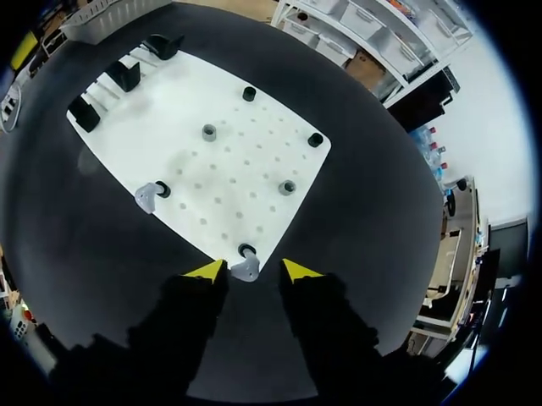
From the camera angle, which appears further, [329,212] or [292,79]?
[292,79]

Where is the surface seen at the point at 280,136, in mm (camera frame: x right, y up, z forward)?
(19, 58, 162)

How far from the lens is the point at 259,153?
15.4 cm

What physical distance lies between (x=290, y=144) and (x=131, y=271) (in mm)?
186

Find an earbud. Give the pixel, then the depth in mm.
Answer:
(246,269), 104 mm

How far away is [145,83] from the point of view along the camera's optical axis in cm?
13.6

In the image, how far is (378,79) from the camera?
3.351ft

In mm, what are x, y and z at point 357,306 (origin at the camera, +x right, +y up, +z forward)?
(115, -129, 159)

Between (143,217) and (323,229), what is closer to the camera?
(143,217)

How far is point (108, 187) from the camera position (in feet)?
0.39

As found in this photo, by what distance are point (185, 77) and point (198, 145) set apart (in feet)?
0.30

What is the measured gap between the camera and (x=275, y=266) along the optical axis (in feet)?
0.48

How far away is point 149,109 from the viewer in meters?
0.13

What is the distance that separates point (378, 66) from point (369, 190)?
5.019ft

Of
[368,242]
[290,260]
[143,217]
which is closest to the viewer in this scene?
[143,217]

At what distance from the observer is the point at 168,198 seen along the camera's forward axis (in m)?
0.13

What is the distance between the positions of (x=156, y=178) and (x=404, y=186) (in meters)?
0.32

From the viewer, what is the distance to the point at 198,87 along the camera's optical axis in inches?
5.91
